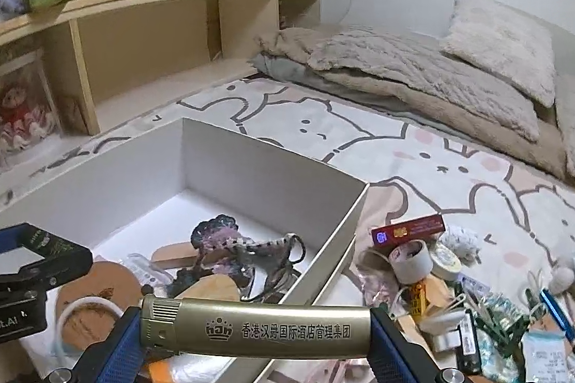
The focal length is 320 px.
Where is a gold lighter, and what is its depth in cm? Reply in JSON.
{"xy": [259, 328], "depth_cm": 10.2}
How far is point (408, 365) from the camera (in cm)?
7.4
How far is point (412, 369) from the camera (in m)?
0.072
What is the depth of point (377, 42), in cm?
72.4
